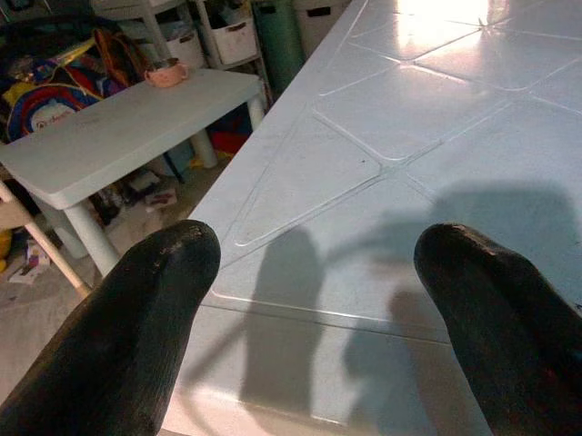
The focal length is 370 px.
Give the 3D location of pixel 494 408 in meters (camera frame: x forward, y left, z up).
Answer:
(0.071, -0.039, -0.037)

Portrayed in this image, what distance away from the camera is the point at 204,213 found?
19.0 centimetres

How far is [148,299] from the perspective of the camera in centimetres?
6.7

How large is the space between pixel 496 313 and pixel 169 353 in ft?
0.211

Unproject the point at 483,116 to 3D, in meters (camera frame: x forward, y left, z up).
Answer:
(0.220, -0.113, 0.060)

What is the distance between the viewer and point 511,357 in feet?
0.215

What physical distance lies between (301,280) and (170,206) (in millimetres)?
1249

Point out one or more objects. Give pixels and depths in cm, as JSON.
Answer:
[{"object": "pink cup", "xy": [166, 73], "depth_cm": 109.9}, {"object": "tabletop", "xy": [363, 183], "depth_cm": 18.9}]

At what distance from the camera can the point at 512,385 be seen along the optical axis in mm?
66

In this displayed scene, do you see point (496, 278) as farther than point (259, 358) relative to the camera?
No

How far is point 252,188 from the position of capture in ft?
0.657

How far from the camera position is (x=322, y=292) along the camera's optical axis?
0.458 ft

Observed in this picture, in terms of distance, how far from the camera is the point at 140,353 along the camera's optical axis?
0.062 metres

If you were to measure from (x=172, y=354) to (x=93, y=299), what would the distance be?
0.019 m

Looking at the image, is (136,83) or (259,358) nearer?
(259,358)

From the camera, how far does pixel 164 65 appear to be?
111.9 cm

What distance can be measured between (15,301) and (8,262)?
205 mm

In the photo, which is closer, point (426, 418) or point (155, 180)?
point (426, 418)
